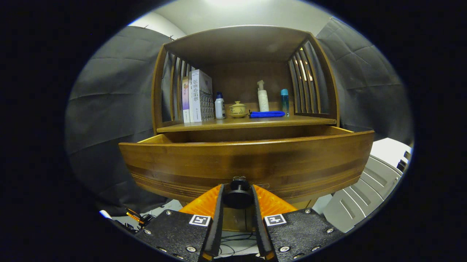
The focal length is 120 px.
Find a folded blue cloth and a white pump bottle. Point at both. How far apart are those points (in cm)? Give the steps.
Folded blue cloth: pixel (266, 114), depth ≈ 44.2 cm
White pump bottle: pixel (262, 97), depth ≈ 50.7 cm
Offset in the image plane ≈ 10.4 cm
Depth offset = 50.7 - 44.2 = 6.5 cm
Straight-line distance = √(offset in the image plane² + depth offset²) = √(10.4² + 6.5²) = 12.3 cm
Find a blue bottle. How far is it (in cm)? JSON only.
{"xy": [284, 101], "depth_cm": 49.4}
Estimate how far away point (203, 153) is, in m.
0.162
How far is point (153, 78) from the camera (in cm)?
26.8
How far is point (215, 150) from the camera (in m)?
0.160
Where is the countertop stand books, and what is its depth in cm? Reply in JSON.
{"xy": [199, 96], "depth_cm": 41.7}
